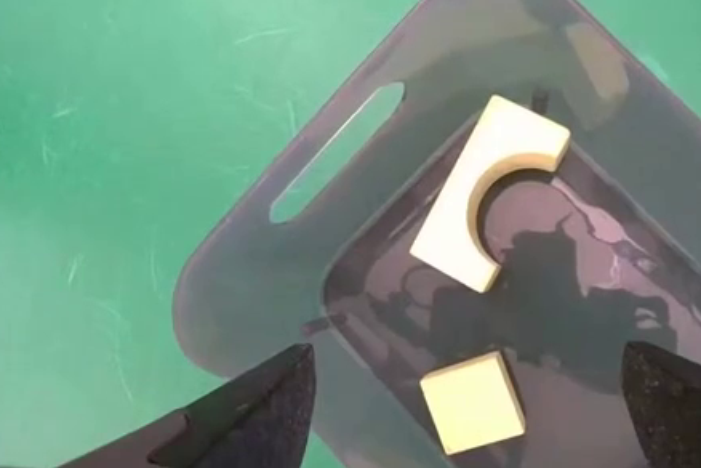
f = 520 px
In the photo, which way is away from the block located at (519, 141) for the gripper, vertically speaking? Down
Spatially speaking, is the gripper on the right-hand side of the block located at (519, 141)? No
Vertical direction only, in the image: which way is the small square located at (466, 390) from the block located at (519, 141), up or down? Down
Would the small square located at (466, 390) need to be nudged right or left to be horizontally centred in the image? Left
